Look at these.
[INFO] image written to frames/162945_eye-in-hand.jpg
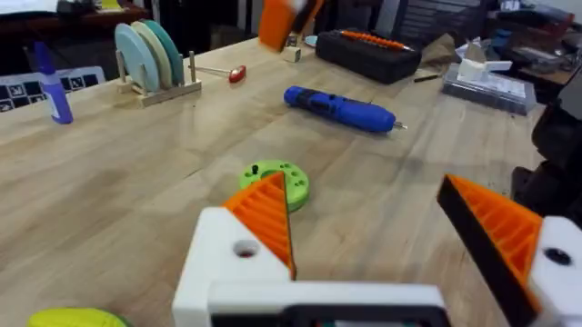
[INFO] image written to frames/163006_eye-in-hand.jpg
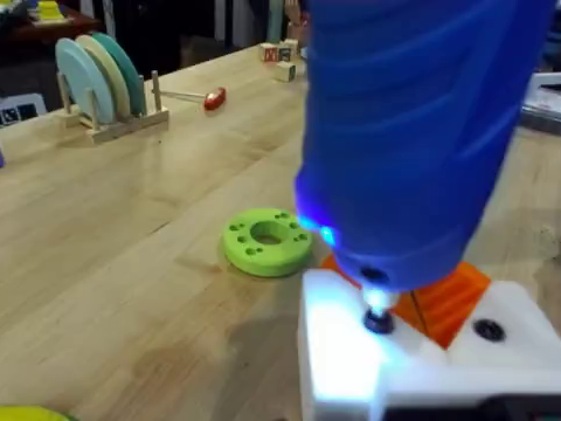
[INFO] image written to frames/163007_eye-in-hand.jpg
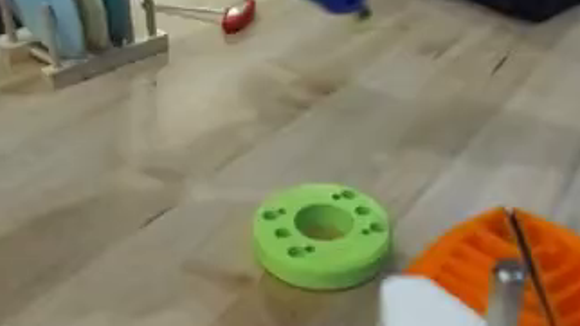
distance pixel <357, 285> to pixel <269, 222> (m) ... 0.07
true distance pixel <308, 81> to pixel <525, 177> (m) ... 0.22
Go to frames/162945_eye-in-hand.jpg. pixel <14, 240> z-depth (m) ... 0.33
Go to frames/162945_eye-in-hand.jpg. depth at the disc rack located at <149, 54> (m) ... 0.53
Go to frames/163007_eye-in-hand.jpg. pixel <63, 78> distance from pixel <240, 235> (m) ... 0.26
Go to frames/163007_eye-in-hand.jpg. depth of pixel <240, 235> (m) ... 0.44
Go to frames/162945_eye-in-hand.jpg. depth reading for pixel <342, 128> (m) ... 0.59
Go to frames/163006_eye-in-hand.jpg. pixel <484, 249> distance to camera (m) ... 0.46
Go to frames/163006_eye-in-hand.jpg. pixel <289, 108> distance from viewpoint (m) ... 0.74
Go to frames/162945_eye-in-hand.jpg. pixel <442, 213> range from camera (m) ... 0.44
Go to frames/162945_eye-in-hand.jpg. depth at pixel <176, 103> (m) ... 0.60
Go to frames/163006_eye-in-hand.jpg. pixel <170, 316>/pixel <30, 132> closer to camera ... pixel <170, 316>
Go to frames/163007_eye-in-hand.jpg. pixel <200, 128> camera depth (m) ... 0.55
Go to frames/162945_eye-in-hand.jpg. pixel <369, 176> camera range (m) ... 0.48
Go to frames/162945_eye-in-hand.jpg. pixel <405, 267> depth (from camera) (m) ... 0.36
